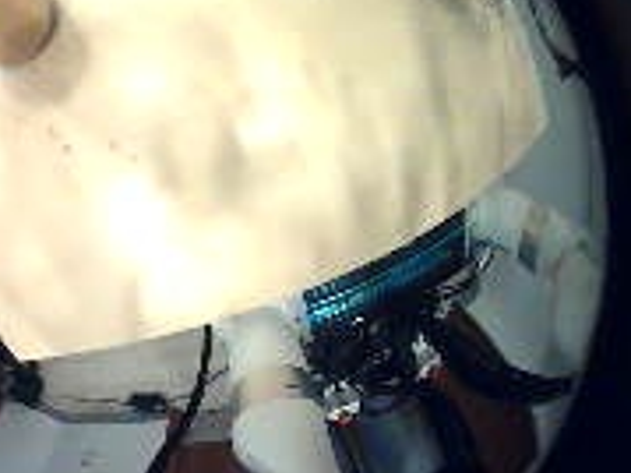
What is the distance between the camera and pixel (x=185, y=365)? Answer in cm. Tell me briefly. 121.2 centimeters, roughly.
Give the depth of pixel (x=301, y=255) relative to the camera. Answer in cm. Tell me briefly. Approximately 33.1 centimeters.
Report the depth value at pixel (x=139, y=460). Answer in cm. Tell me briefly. 99.3 centimeters.
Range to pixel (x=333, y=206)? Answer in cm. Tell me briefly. 32.5 centimeters, roughly.
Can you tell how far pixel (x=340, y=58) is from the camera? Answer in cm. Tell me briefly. Pixel (x=340, y=58) sits about 27.4 centimeters away.
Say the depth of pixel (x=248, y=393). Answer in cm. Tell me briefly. Maybe 26.2 centimeters.
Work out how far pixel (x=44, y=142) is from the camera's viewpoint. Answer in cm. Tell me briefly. 15.9 centimeters.
